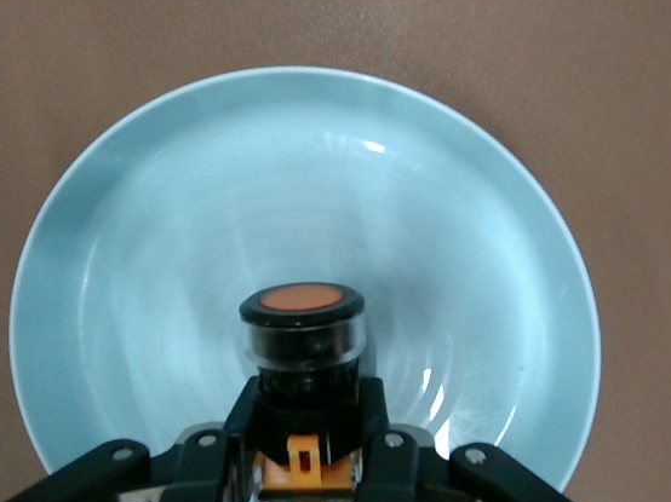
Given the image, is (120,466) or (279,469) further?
(279,469)

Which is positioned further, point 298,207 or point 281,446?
point 298,207

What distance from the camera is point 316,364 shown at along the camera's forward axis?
0.125m

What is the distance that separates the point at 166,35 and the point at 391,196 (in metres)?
0.089

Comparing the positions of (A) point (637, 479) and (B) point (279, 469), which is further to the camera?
(A) point (637, 479)

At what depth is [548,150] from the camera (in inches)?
5.91

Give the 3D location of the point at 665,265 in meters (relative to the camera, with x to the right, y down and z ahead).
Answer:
(0.111, 0.005, 0.155)

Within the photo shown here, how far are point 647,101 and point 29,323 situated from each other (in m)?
0.211

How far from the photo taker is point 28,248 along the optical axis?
5.68 inches

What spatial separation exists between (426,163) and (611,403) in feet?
0.359

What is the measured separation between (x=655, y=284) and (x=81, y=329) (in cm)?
19.7

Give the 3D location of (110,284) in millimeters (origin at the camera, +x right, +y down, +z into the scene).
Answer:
(-77, 12, 162)

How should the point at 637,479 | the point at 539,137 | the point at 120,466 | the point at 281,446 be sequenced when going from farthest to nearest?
the point at 637,479 → the point at 539,137 → the point at 281,446 → the point at 120,466

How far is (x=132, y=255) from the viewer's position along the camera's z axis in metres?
0.160

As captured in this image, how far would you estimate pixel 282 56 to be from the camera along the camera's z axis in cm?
14.9

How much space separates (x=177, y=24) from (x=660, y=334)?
19.2cm

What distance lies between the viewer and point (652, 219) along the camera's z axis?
5.99 inches

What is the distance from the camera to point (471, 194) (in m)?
0.145

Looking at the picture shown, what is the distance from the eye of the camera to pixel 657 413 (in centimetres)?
16.5

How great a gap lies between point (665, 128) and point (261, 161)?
13.0 centimetres

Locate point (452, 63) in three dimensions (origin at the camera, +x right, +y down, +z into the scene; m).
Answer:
(0.037, -0.059, 0.147)

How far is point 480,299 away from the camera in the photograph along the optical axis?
0.506ft

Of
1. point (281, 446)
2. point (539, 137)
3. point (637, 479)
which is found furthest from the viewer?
point (637, 479)
